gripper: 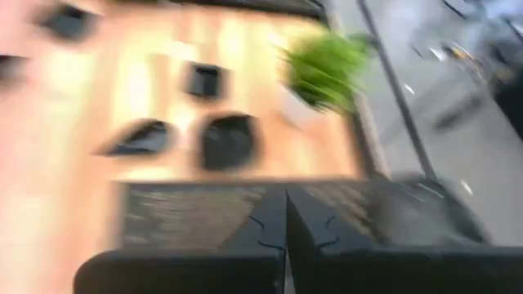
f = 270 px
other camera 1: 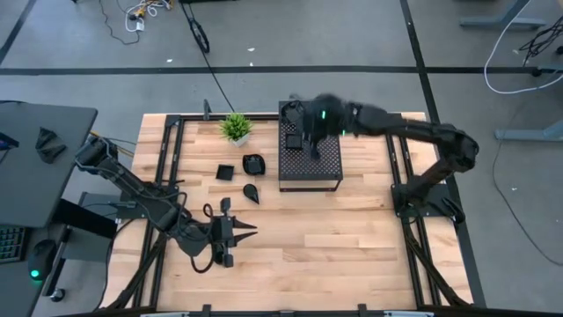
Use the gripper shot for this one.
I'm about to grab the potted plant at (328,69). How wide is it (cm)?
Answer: 8.6 centimetres.
